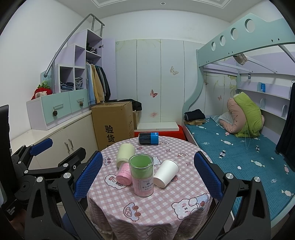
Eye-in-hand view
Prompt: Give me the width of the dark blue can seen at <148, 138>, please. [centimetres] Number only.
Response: 7.0

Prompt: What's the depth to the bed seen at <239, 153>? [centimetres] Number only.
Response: 82.1

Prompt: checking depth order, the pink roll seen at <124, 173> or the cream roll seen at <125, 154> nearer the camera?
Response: pink roll

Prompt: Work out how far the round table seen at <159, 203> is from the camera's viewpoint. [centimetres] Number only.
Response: 27.6

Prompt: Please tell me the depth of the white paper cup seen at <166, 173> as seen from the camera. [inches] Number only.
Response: 13.4

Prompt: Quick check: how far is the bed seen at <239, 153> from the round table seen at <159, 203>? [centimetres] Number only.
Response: 105.0

